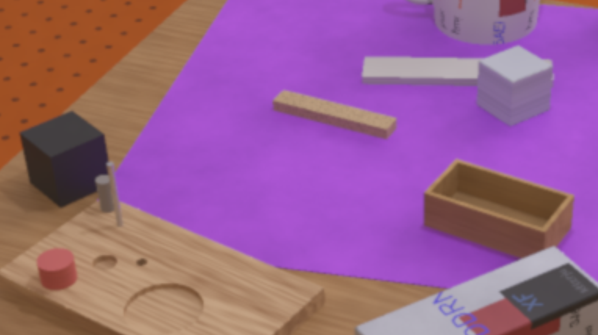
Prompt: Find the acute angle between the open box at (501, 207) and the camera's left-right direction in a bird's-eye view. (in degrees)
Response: 33°.

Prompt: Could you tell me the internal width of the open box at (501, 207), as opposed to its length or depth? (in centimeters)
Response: 4 centimeters.

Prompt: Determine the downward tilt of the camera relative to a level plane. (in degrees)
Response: 34°.

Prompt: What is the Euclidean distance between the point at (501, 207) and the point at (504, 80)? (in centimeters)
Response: 12 centimeters.

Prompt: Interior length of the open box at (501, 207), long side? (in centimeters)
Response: 8 centimeters.

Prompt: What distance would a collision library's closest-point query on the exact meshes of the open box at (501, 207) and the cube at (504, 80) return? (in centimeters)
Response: 9 centimeters.

